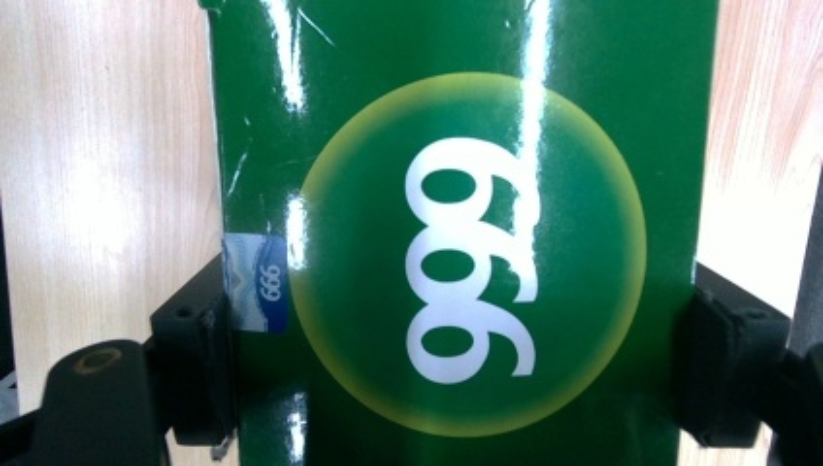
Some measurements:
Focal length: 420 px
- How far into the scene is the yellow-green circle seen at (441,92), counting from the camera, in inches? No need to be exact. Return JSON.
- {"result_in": 3}
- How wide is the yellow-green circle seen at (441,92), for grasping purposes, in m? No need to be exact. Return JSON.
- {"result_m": 0.06}
